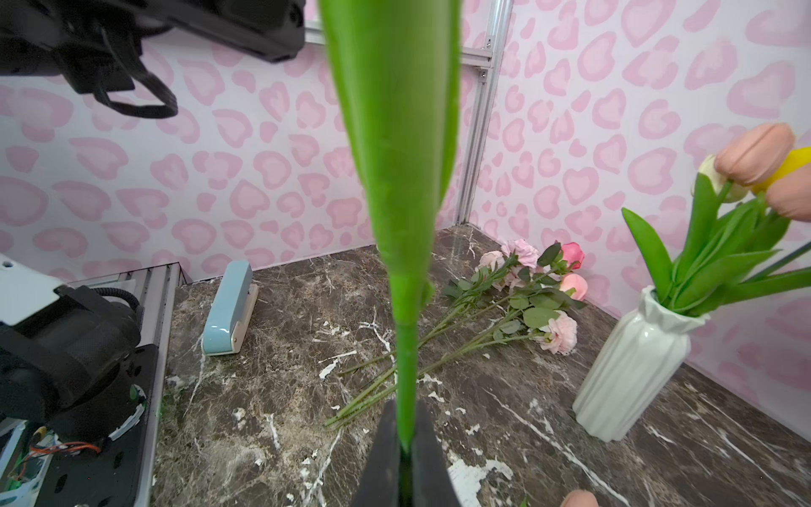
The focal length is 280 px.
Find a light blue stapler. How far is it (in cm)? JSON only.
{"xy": [235, 300], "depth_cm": 41.7}
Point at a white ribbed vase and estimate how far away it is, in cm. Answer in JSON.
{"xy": [646, 349], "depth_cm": 28.1}
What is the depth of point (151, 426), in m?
0.320
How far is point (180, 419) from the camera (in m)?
0.329
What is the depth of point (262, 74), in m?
0.506
